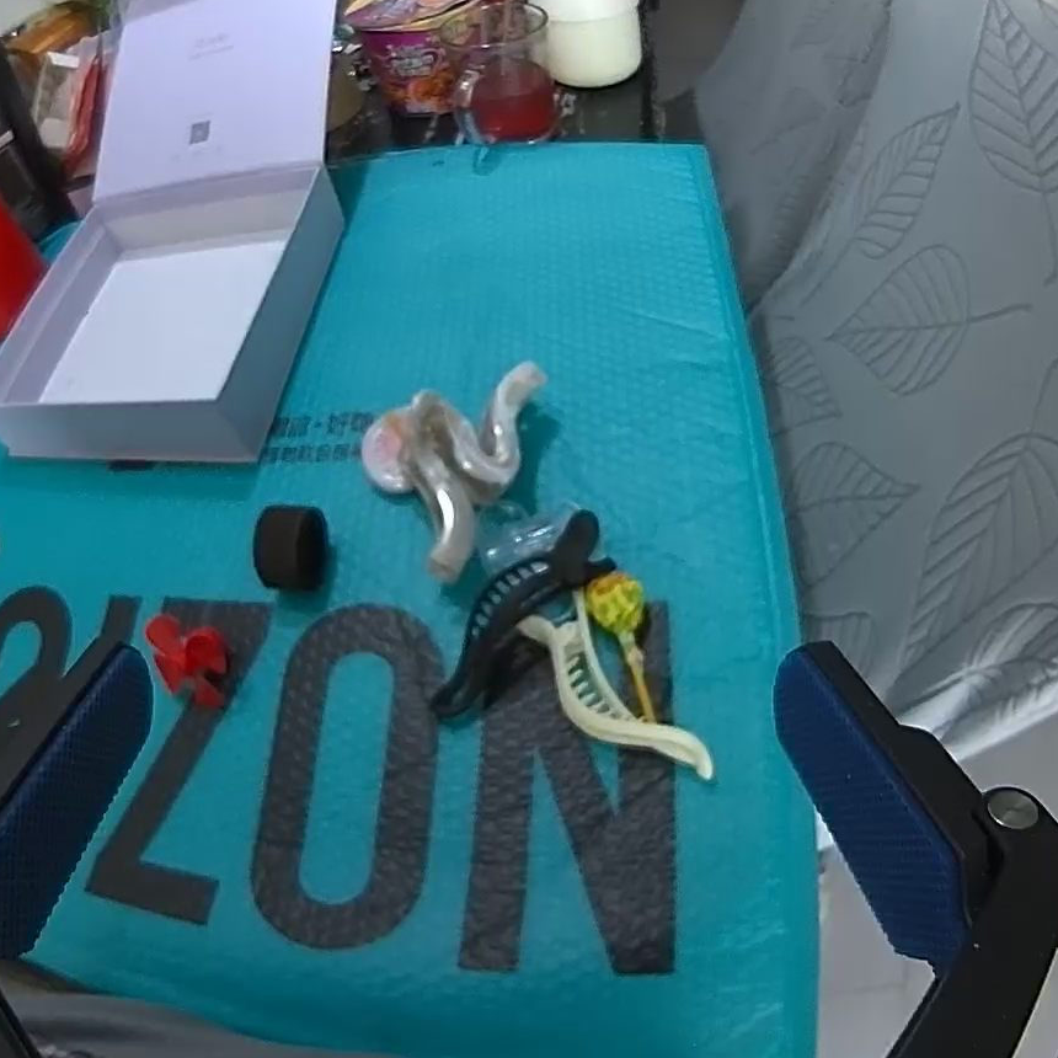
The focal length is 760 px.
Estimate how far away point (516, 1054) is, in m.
0.218
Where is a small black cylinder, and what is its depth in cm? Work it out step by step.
Location: (289, 550)
Edge pixels: (290, 505), (290, 594)
Size in pixels = 594 − 505 = 89 px
Real size ≈ 4.5 cm
Distance from the camera = focal length × real size ÷ size in pixels = 760 × 4.5 ÷ 89 = 38.4 cm
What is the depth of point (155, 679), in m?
0.365
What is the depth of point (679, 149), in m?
0.525
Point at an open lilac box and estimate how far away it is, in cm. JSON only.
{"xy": [160, 320], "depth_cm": 54.7}
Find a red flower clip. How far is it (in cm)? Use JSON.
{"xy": [186, 657], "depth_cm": 34.8}
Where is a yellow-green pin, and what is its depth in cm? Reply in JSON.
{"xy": [619, 604], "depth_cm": 32.4}
